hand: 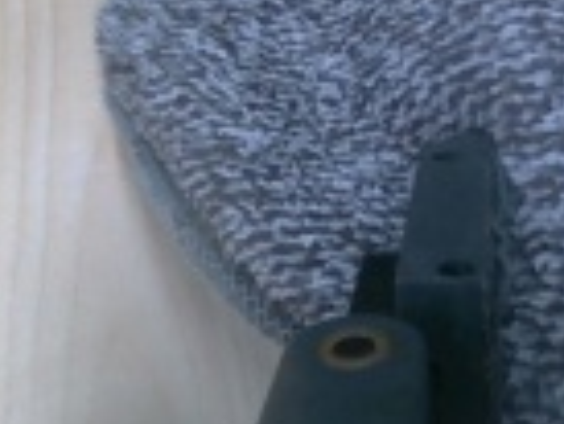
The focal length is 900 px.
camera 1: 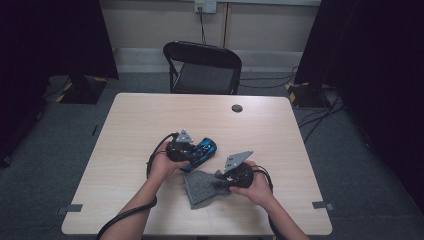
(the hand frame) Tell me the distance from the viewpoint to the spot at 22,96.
The depth is 19.6 centimeters.
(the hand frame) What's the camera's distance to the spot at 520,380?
It's about 7.8 centimeters away.
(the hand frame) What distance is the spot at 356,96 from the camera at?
I'd say 11.0 centimeters.
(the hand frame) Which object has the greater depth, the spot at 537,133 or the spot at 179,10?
The spot at 179,10 is the more distant one.
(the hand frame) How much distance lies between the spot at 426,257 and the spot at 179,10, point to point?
~8.1 centimeters
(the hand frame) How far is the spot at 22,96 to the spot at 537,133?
I'd say 13.2 centimeters.
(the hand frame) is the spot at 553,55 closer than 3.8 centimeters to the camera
no
